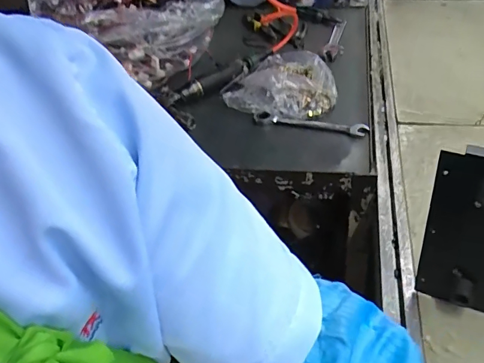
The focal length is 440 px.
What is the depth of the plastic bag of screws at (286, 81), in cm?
86.0
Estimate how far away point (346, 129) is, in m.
0.762
